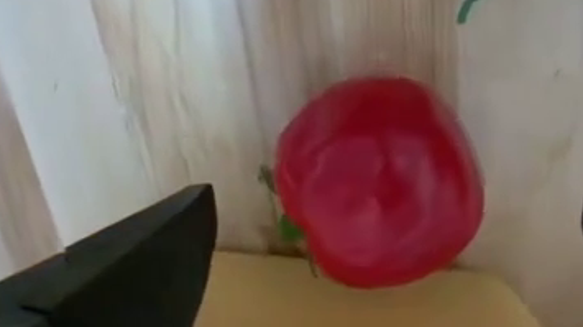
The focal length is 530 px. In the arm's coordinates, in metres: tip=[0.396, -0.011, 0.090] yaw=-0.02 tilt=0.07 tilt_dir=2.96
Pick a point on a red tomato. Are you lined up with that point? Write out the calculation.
Red tomato: at (376, 178)
Spot straight below the gripper: (399, 132)
Offset right in the image ≈ -0.007 m
Offset up in the image ≈ -0.012 m
Image right, in the arm's axes = (cos(yaw), sin(yaw)) = (cos(-0.02), sin(-0.02)) = (1.000, -0.020)
Image up, in the arm's axes = (-sin(yaw), cos(yaw)) = (0.020, 1.000)
Move = offset right × image right + offset up × image up = -0.007 × (1.000, -0.020) + (-0.012) × (0.020, 1.000) = (-0.007, -0.012) m
Goal = tip + move = (0.396, -0.011) + (-0.007, -0.012) = (0.389, -0.023) m
Length of the move = √((-0.007)² + (-0.012)²) = 0.014 m
Lined up (within 0.02 m)? 0.014 < 0.02, so yes
